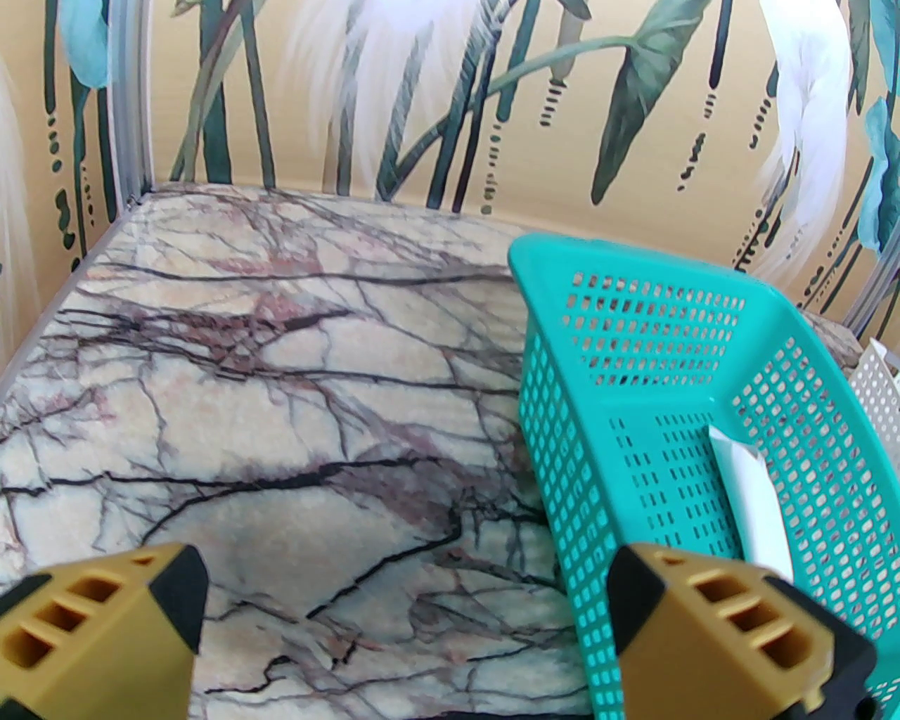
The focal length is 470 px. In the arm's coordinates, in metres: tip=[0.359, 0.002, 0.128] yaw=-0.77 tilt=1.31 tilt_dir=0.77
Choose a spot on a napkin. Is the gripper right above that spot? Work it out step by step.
Napkin: at (752, 492)
Going straight down, the gripper lands at: (352, 651)
Gap right in the image ≈ 0.243 m
Gap up in the image ≈ 0.057 m
Image right, in the arm's axes = (cos(yaw), sin(yaw)) = (cos(-0.77), sin(-0.77)) = (0.718, -0.696)
Image up, in the arm's axes = (-sin(yaw), cos(yaw)) = (0.696, 0.718)
Move = gap right * image right + gap up * image up = 0.243 * (0.718, -0.696) + 0.057 * (0.696, 0.718) = (0.214, -0.128) m
Goal = tip + move = (0.359, 0.002) + (0.214, -0.128) = (0.573, -0.126) m
Length of the move = sqrt(0.214^2 + (-0.128)^2) = 0.249 m
Lined up (within 0.02 m)? 0.249 >= 0.02, so no
